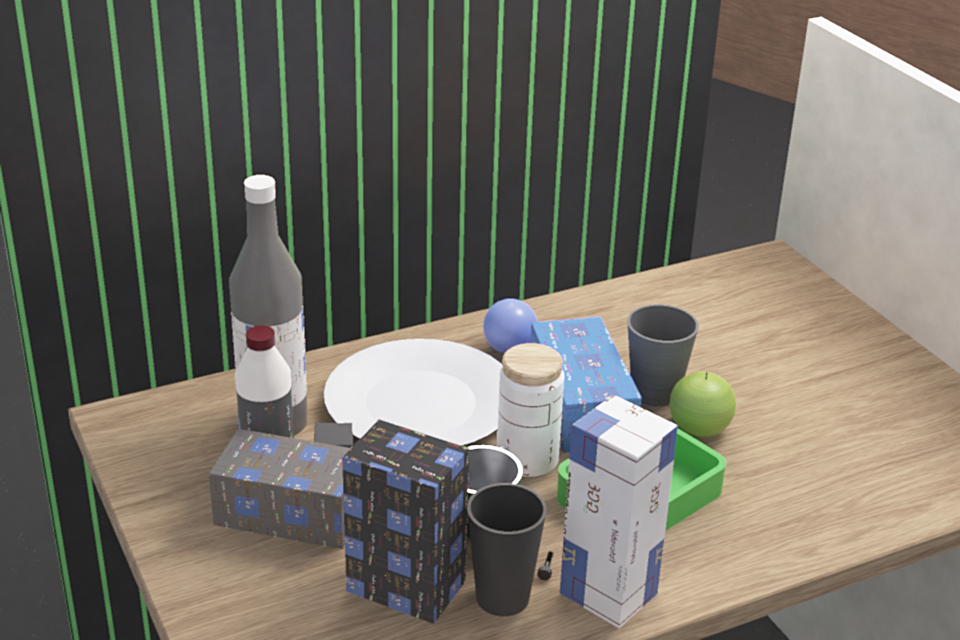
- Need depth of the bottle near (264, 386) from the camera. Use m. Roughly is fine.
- Approximately 1.5 metres
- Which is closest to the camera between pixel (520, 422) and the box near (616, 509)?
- The box near (616, 509)
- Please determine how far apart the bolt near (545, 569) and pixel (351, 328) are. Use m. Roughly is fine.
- Approximately 0.7 metres
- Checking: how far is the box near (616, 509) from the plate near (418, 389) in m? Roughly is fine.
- Approximately 0.4 metres
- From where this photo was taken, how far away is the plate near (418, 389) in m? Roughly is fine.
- Approximately 1.7 metres
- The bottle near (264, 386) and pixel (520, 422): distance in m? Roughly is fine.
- Approximately 0.3 metres
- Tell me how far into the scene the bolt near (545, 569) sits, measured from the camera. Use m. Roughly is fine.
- Approximately 1.4 metres
